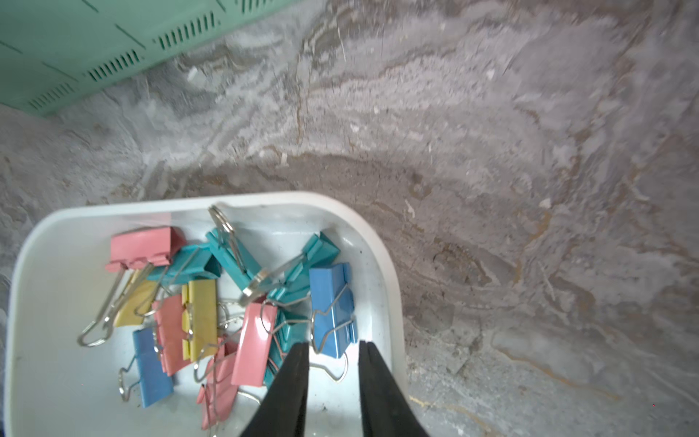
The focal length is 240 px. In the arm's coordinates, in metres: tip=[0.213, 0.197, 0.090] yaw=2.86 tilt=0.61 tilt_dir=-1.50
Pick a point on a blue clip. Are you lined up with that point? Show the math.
Blue clip: at (333, 328)
Spot straight below the gripper: (363, 306)
Offset right in the picture: about -0.015 m
Offset up in the picture: about -0.007 m
Picture right, in the arm's axes = (cos(yaw), sin(yaw)) = (cos(2.86), sin(2.86)) = (-0.961, 0.278)
Picture up, in the arm's axes = (-sin(yaw), cos(yaw)) = (-0.278, -0.961)
Move = offset right * picture right + offset up * picture up = -0.015 * (-0.961, 0.278) + (-0.007) * (-0.278, -0.961) = (0.016, 0.003) m
New position = tip + move = (0.213, 0.197) + (0.016, 0.003) = (0.229, 0.200) m
Distance to move = sqrt(0.016^2 + 0.003^2) = 0.016 m
Lined up (within 0.02 m)? 0.016 < 0.02, so yes
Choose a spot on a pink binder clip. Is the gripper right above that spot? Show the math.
Pink binder clip: at (139, 248)
Spot straight below the gripper: (363, 306)
Offset right in the picture: about -0.168 m
Offset up in the picture: about 0.036 m
Picture right, in the arm's axes = (cos(yaw), sin(yaw)) = (cos(2.86), sin(2.86)) = (-0.961, 0.278)
Picture up, in the arm's axes = (-sin(yaw), cos(yaw)) = (-0.278, -0.961)
Move = offset right * picture right + offset up * picture up = -0.168 * (-0.961, 0.278) + 0.036 * (-0.278, -0.961) = (0.151, -0.081) m
New position = tip + move = (0.213, 0.197) + (0.151, -0.081) = (0.364, 0.116) m
Distance to move = sqrt(0.151^2 + (-0.081)^2) = 0.171 m
Lined up (within 0.02 m)? 0.171 >= 0.02, so no
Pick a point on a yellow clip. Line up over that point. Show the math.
Yellow clip: at (200, 316)
Spot straight below the gripper: (363, 306)
Offset right in the picture: about -0.117 m
Offset up in the picture: about -0.010 m
Picture right, in the arm's axes = (cos(yaw), sin(yaw)) = (cos(2.86), sin(2.86)) = (-0.961, 0.278)
Picture up, in the arm's axes = (-sin(yaw), cos(yaw)) = (-0.278, -0.961)
Move = offset right * picture right + offset up * picture up = -0.117 * (-0.961, 0.278) + (-0.010) * (-0.278, -0.961) = (0.115, -0.023) m
New position = tip + move = (0.213, 0.197) + (0.115, -0.023) = (0.328, 0.174) m
Distance to move = sqrt(0.115^2 + (-0.023)^2) = 0.117 m
Lined up before the move (within 0.02 m)? 0.117 >= 0.02, so no
